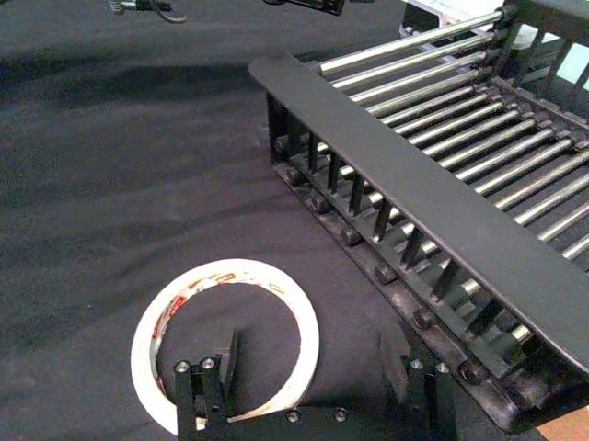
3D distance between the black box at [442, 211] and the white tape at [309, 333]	9.0 cm
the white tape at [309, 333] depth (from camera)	18.0 cm
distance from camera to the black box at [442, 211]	13.0 cm
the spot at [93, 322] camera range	19.6 cm
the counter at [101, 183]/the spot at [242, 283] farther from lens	the counter at [101, 183]
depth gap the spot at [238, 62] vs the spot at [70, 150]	10.4 cm
